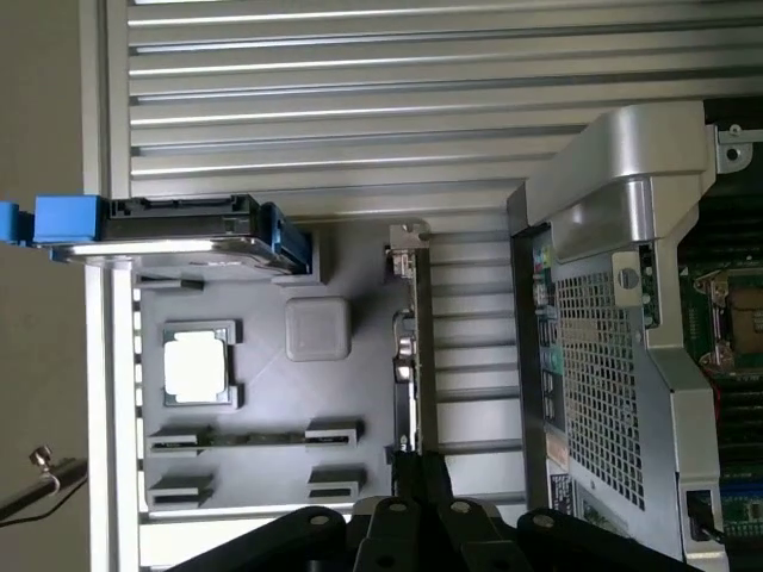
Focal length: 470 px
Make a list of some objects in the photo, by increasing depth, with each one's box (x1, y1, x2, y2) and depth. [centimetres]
CPU processor: [163, 321, 242, 409]; 33.5 cm
gray plastic tray: [141, 222, 408, 509]; 34.9 cm

